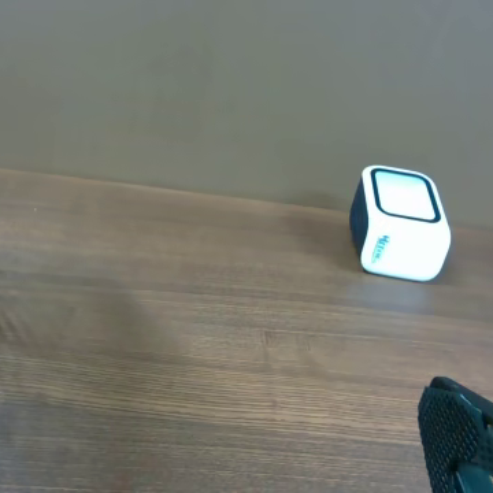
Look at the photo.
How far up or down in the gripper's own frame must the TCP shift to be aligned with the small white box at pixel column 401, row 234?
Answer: Shift 12.5 cm down.
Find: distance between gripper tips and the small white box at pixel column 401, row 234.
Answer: Distance is 44.2 cm.
